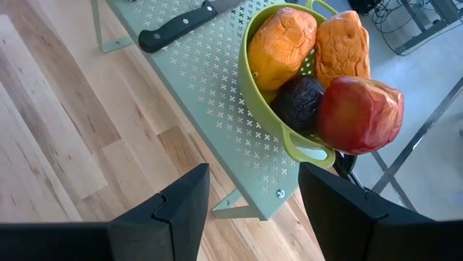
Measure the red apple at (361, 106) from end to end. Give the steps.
Actual size ≈ 5.7 cm
Opposite edges: (352, 154), (367, 79)
Apparent size = √((367 − 352)² + (154 − 79)²) = 76 px
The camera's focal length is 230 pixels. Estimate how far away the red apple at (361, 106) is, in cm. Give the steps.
Distance = focal length × actual size / apparent size = 230 × 5.7 / 76 = 17.2 cm
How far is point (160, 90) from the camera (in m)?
0.387
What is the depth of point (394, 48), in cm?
246.9
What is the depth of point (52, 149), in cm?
29.9
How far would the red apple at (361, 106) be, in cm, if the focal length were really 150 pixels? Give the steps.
Distance = focal length × actual size / apparent size = 150 × 5.7 / 76 = 11.2 cm
